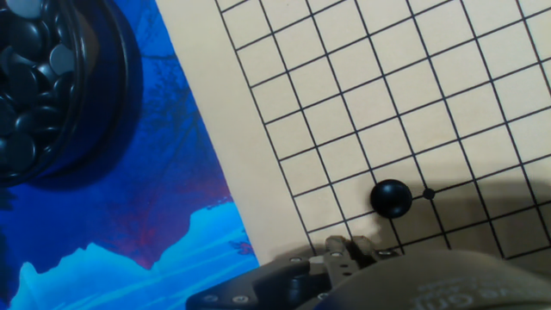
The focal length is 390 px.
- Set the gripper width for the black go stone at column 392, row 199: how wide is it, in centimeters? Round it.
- 2 cm.
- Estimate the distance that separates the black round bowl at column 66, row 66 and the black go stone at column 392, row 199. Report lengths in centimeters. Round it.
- 19 cm.
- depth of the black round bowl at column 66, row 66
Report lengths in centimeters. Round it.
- 21 cm.
